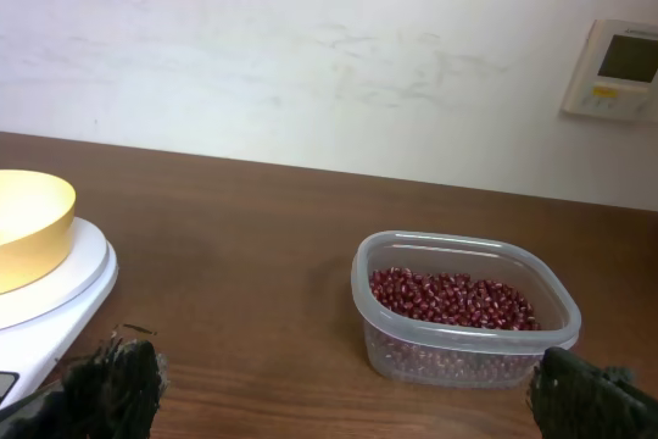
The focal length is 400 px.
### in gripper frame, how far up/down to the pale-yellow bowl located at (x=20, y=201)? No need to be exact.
down by 0.05 m

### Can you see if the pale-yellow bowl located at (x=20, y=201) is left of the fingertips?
yes

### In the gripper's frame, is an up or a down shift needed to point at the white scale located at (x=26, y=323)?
down

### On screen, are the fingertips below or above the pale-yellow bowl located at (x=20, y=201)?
below

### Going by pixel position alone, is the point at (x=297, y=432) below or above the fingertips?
below

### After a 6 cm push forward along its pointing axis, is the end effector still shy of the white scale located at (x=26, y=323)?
yes

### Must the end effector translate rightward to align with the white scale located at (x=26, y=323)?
no

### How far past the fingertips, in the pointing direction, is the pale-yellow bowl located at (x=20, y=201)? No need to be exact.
approximately 0.23 m

